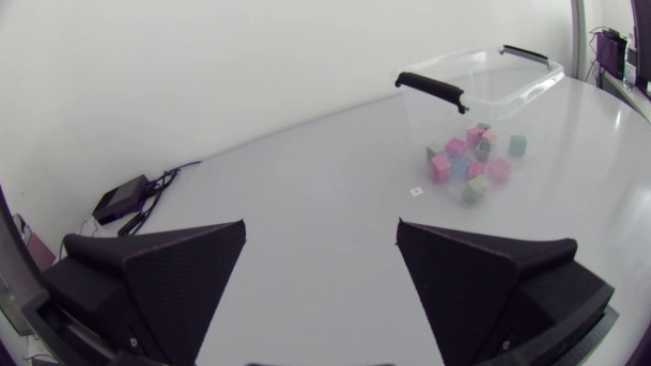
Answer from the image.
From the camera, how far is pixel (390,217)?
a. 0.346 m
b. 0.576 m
a
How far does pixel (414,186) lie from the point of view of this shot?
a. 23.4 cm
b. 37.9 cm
b
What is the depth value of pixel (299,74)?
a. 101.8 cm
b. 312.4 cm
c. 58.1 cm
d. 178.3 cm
c
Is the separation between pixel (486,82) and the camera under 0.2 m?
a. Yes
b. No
b
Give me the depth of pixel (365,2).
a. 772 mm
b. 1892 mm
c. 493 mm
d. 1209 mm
c
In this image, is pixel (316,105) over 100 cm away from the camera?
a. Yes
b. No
b
